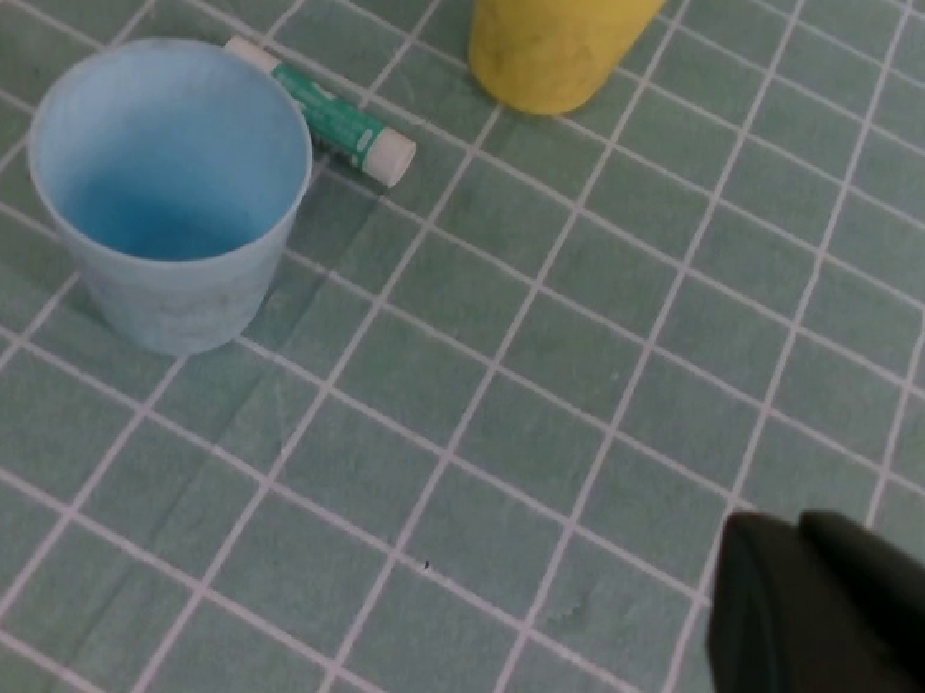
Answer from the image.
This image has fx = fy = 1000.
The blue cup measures 7.8cm across.
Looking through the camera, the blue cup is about 35.7cm away.
